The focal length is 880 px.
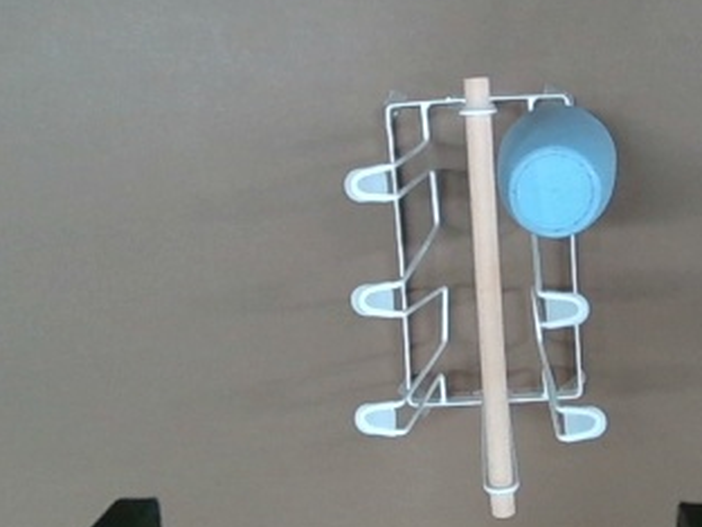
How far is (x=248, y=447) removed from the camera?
0.71 metres

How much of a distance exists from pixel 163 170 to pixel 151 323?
0.12 meters

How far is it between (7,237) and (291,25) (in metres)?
0.27

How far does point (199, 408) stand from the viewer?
2.331 feet

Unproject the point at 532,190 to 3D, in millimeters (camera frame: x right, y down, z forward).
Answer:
(101, -41, 479)

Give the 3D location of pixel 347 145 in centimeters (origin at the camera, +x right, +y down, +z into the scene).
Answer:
(-0.1, -8.8, 65.1)

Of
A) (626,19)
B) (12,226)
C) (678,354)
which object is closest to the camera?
(626,19)

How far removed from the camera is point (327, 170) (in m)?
0.66

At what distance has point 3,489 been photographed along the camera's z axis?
0.75m

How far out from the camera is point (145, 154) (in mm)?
676

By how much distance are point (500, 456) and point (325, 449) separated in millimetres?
235

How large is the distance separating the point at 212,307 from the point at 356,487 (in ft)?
0.59

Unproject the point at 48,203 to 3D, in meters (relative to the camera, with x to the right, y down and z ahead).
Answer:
(-0.226, -0.046, 0.695)

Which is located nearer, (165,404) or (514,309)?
(514,309)

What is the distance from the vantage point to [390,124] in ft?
2.10

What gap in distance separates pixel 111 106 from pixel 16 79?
73 mm

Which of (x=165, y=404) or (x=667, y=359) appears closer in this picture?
(x=667, y=359)

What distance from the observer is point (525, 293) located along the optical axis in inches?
25.64

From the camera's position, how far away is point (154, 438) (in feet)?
2.37

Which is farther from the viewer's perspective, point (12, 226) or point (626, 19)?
point (12, 226)

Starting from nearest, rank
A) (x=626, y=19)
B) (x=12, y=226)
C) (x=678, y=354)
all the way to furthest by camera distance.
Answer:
(x=626, y=19) → (x=678, y=354) → (x=12, y=226)

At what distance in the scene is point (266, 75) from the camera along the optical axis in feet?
2.13

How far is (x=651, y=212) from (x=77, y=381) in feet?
1.52
